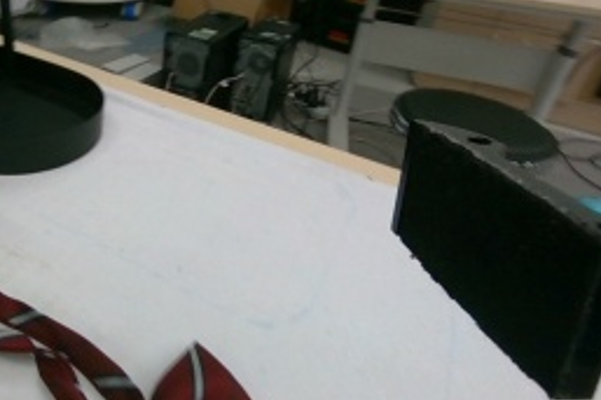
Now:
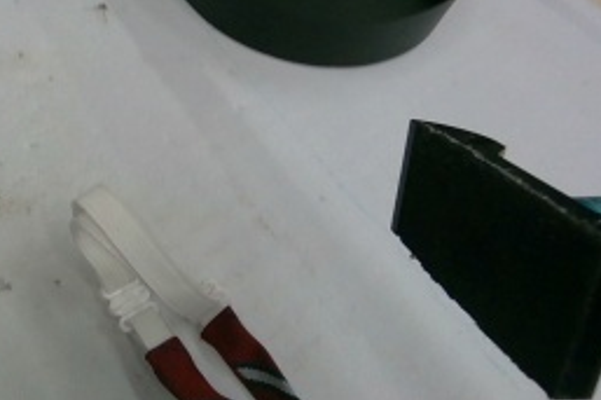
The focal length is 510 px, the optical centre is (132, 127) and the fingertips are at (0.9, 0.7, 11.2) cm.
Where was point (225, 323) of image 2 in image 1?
out of view
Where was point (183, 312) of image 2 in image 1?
out of view
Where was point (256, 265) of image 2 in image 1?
[12, 273]
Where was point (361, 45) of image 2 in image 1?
[51, 152]
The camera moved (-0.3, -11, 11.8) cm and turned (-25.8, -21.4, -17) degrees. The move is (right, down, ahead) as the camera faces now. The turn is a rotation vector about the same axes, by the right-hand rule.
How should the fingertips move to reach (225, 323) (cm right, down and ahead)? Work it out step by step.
Same point in image 1: out of view, so can't triangulate
Depth by eye: about 17.0 cm
Right of the camera = (x - centre x) * depth / focal length = (225 - 132) * 17.0 / 510 = 3.1 cm
Down from the camera = (y - centre y) * depth / focal length = (323 - 127) * 17.0 / 510 = 6.5 cm
From the fingertips = (right, down, depth) - fingertips = (3.1, 6.5, 17.0) - (0.9, 0.7, 11.2) = (2.2, 5.8, 5.8) cm
If I closed now, would that point be between the fingertips? no
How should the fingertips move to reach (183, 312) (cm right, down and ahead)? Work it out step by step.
Same point in image 1: out of view, so can't triangulate
Depth by eye: about 16.1 cm
Right of the camera = (x - centre x) * depth / focal length = (183 - 132) * 16.1 / 510 = 1.6 cm
Down from the camera = (y - centre y) * depth / focal length = (312 - 127) * 16.1 / 510 = 5.8 cm
From the fingertips = (right, down, depth) - fingertips = (1.6, 5.8, 16.1) - (0.9, 0.7, 11.2) = (0.7, 5.1, 4.9) cm
If I closed now, would that point be between the fingertips? no
